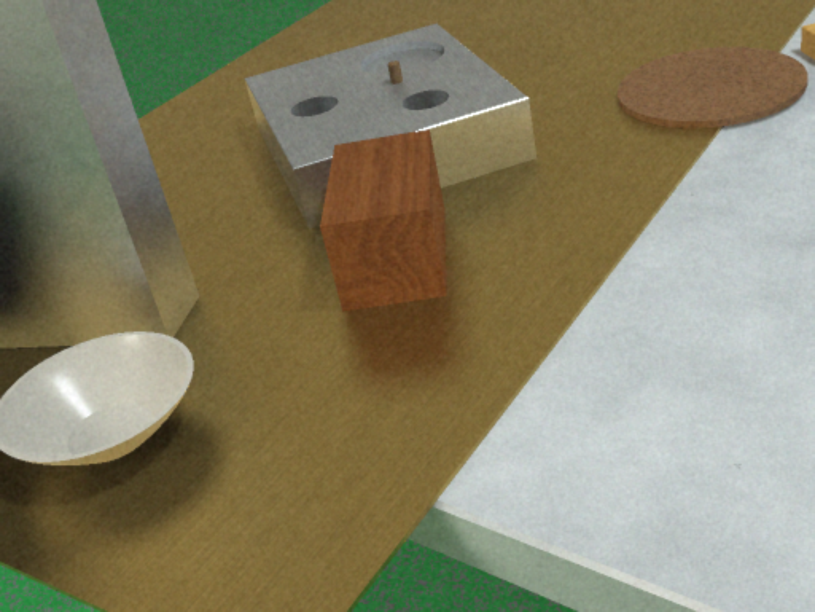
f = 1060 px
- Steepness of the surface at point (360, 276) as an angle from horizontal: 90 degrees
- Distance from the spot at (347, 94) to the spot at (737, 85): 21.9 centimeters
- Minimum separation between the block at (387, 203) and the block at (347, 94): 0.8 centimeters
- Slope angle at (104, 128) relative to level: 90 degrees
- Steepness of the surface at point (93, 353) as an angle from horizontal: 49 degrees
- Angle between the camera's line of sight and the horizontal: 32 degrees
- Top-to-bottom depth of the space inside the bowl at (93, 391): 2.0 centimeters
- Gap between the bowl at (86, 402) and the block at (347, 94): 12.5 centimeters
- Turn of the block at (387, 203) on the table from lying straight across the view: 89 degrees
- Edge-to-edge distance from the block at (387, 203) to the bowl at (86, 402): 7.3 centimeters
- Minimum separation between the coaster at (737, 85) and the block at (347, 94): 6.3 centimeters
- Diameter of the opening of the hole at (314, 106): 2.8 centimeters
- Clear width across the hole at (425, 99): 2.6 centimeters
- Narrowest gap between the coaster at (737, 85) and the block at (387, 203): 12.9 centimeters
